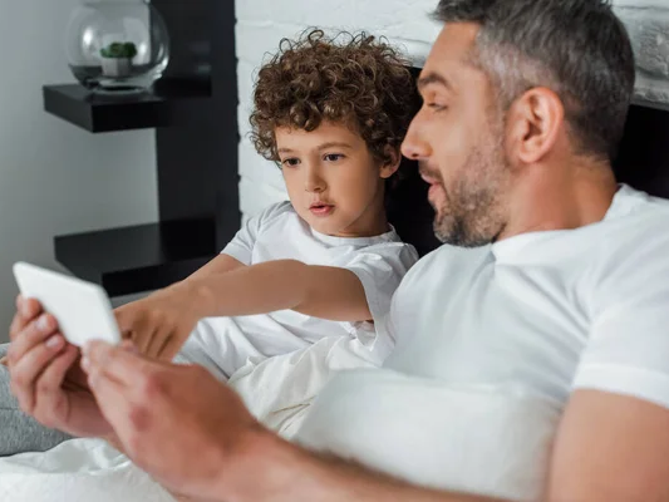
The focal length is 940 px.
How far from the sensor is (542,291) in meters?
0.95

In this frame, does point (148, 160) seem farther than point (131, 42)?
Yes

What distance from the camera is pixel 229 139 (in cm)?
216

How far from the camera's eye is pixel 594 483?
745 mm

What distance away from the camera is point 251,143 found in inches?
80.7

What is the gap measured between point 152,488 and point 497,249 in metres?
0.51

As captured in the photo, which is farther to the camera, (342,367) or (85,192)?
(85,192)

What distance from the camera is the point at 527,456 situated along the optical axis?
824mm

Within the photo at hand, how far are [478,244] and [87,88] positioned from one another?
4.63 ft

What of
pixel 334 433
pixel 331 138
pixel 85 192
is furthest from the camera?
pixel 85 192

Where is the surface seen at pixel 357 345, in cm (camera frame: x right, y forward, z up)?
(3, 134, -13)

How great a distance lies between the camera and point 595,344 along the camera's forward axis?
821mm

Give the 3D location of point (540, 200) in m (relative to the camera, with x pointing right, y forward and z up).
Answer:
(0.22, 1.00, 0.05)

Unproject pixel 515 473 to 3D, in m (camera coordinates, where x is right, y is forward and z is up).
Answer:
(0.16, 0.82, -0.20)

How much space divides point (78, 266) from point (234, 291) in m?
1.21

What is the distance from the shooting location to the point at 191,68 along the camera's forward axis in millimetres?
2310

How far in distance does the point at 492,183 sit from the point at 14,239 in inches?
70.3

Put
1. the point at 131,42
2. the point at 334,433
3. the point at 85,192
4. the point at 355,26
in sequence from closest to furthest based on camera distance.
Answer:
the point at 334,433 → the point at 355,26 → the point at 131,42 → the point at 85,192

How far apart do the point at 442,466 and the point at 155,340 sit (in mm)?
358

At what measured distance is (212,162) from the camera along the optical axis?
2.25 metres

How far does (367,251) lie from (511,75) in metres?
0.48

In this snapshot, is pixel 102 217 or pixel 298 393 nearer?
pixel 298 393

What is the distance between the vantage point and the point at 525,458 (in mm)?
824
